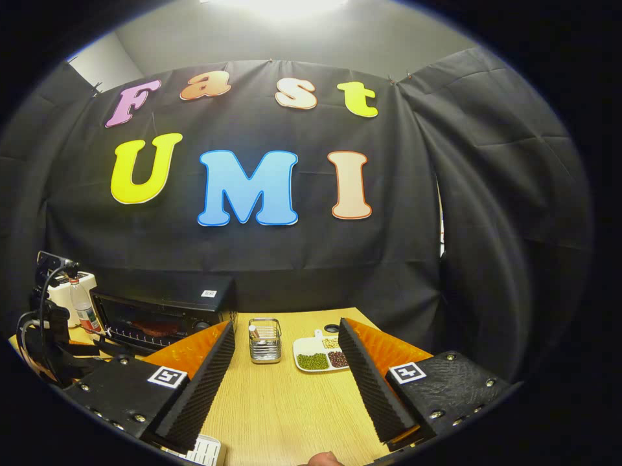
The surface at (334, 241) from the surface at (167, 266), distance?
60.0 cm

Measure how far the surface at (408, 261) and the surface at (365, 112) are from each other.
79.0 cm

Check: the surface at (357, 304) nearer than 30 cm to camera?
no

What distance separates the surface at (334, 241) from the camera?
73.4 cm

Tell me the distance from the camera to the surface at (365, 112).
82.6 cm

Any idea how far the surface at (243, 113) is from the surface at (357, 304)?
95.9 cm

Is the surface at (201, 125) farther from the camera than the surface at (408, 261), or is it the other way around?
the surface at (408, 261)

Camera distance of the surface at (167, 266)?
58.3 cm

